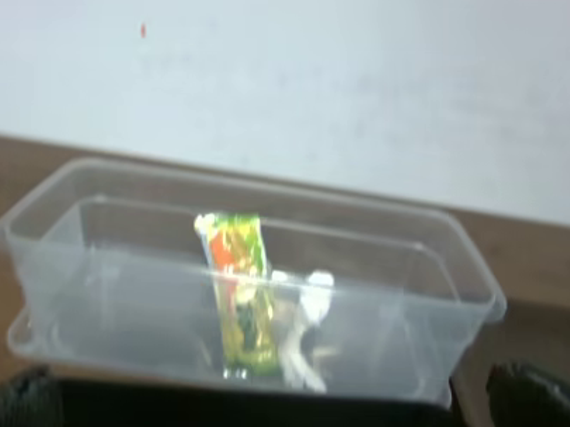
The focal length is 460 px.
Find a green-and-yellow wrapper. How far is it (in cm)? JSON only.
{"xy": [229, 231], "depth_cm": 37.8}
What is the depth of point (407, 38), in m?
0.536
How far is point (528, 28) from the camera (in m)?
0.522
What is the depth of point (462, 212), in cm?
63.0
